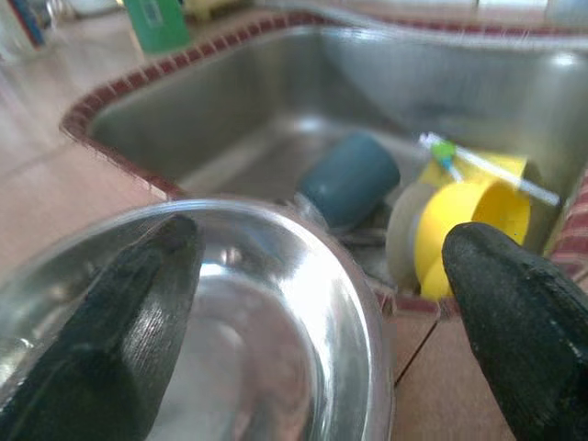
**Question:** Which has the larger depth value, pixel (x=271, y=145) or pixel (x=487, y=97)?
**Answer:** pixel (x=271, y=145)

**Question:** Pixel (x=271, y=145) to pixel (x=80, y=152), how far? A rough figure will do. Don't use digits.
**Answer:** twenty-nine centimetres

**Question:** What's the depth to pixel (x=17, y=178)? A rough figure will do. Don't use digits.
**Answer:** twenty-six centimetres

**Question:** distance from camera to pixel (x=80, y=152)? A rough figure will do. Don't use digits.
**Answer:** twenty-eight centimetres

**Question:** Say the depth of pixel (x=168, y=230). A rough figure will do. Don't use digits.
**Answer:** nine centimetres

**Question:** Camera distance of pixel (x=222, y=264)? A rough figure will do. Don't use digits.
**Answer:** sixteen centimetres

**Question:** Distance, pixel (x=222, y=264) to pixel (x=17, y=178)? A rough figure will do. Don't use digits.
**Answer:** twenty centimetres

